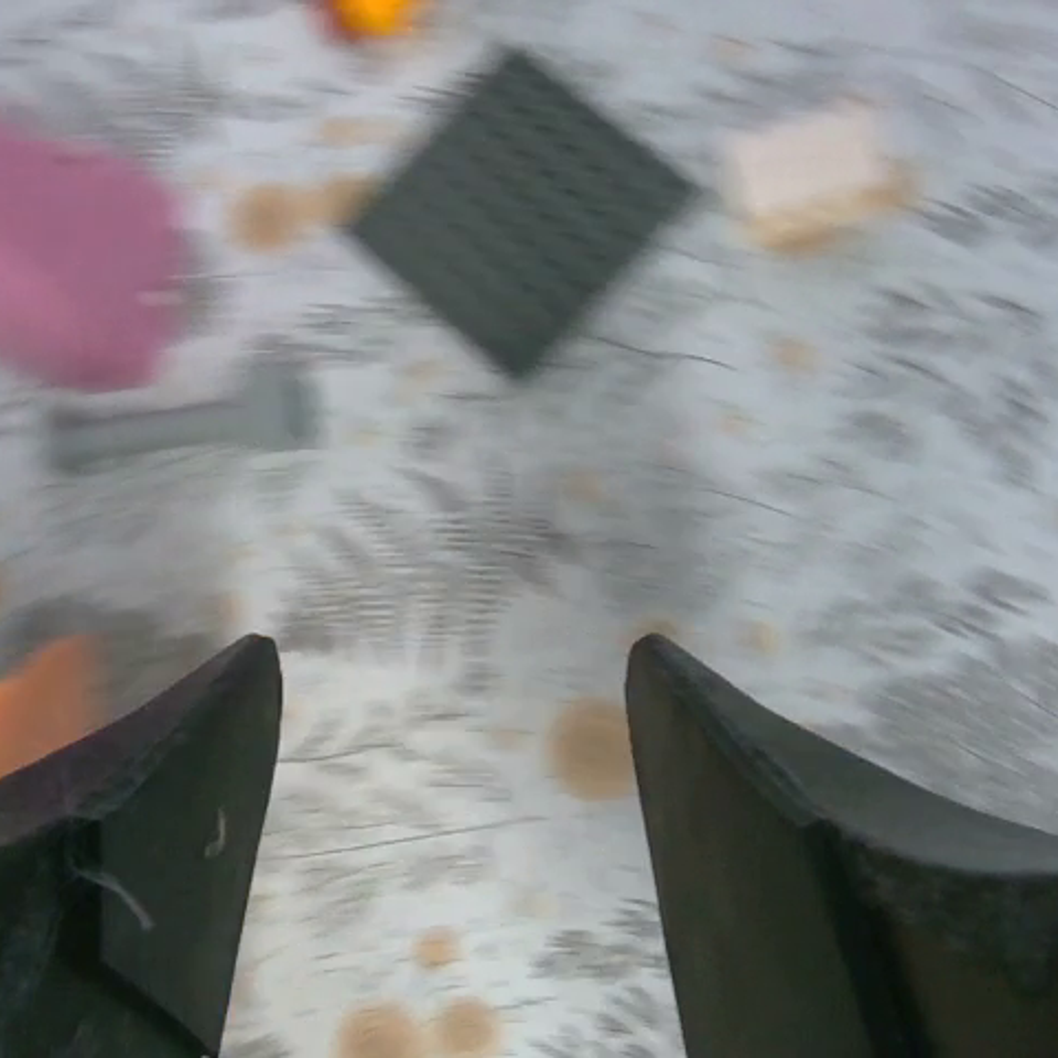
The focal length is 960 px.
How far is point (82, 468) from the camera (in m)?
0.498
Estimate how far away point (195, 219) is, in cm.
50.2
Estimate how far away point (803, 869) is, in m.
0.074
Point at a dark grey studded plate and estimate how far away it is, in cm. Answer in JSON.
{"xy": [527, 199], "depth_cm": 46.3}
